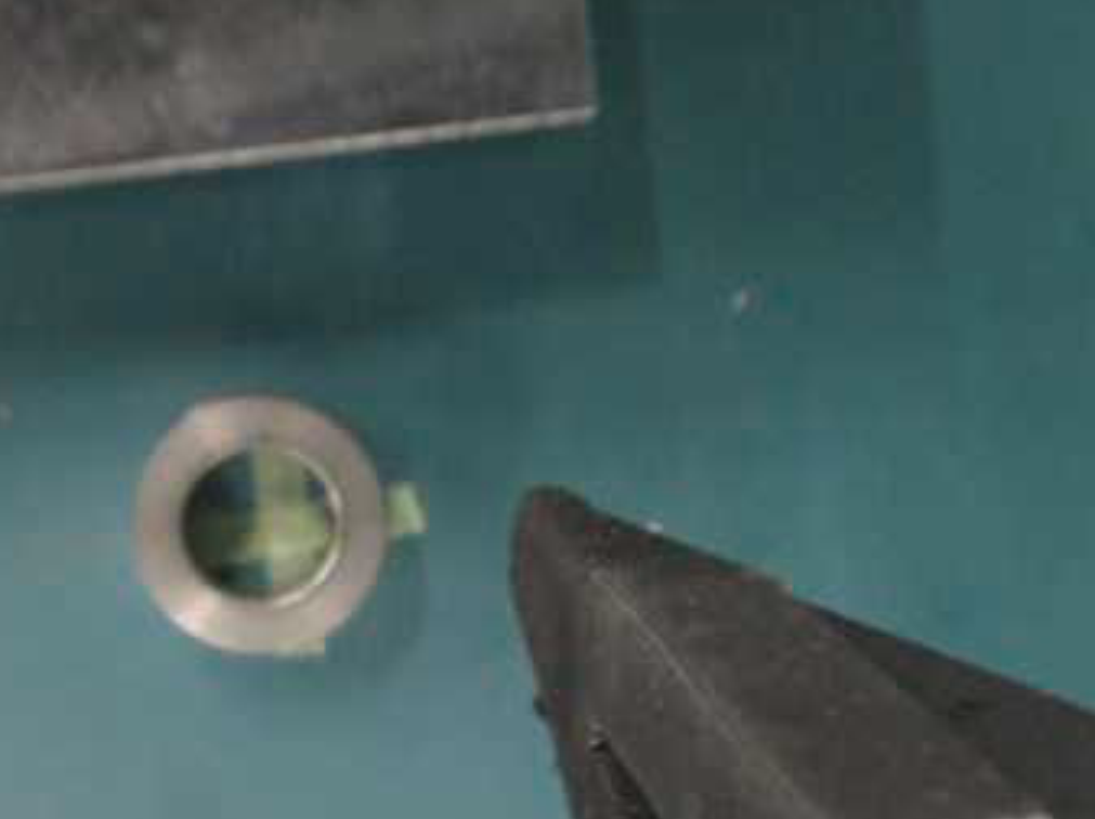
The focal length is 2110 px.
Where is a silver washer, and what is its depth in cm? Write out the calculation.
Location: (290, 625)
Edges: (261, 398), (261, 654)
Size in pixels = 654 − 398 = 256 px
Physical size ≈ 2.5 cm
Distance from the camera = focal length × physical size / size in pixels = 2110 × 2.5 / 256 = 20.6 cm
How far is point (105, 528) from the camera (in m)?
0.21
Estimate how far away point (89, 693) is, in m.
0.21
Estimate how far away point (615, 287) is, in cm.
21.0
